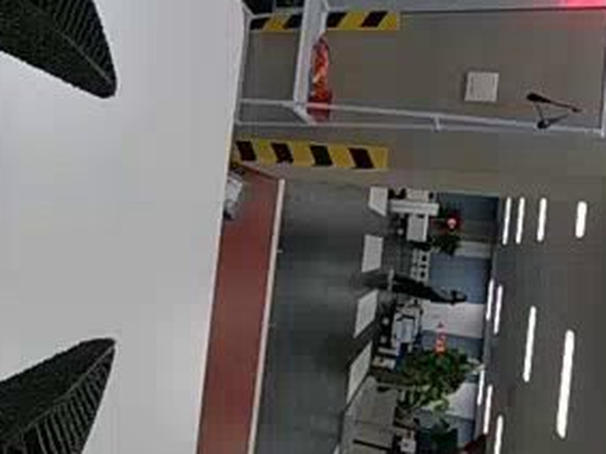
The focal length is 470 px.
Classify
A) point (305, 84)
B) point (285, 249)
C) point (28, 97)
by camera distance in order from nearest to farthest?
point (28, 97)
point (305, 84)
point (285, 249)

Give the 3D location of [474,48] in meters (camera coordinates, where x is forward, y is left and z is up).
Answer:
(1.946, -0.727, 0.760)

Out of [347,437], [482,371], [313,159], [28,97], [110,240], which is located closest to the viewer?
[28,97]

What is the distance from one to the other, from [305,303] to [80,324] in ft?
12.528

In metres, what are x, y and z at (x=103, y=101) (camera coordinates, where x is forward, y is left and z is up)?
(0.369, 0.160, 0.101)

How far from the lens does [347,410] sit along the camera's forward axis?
6.561 metres

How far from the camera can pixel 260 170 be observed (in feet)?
8.571

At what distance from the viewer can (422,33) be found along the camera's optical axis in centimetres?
201.2

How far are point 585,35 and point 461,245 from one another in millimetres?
11552

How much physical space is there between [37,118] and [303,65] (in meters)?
1.607

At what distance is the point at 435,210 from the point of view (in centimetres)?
904.8

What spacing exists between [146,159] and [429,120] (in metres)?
1.729

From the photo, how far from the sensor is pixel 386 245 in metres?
8.895

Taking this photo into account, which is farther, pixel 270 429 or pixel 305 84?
pixel 270 429

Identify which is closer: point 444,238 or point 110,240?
point 110,240

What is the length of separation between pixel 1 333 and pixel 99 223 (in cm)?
10.9

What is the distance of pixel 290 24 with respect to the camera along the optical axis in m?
2.178

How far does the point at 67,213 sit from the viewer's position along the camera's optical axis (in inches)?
13.67

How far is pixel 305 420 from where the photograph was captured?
4537mm

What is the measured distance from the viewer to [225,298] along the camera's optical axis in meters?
2.644

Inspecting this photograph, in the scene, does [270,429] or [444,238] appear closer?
[270,429]

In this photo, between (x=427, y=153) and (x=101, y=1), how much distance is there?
1.769 metres

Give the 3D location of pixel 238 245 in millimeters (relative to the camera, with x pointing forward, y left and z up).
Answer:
(2728, 377, -106)
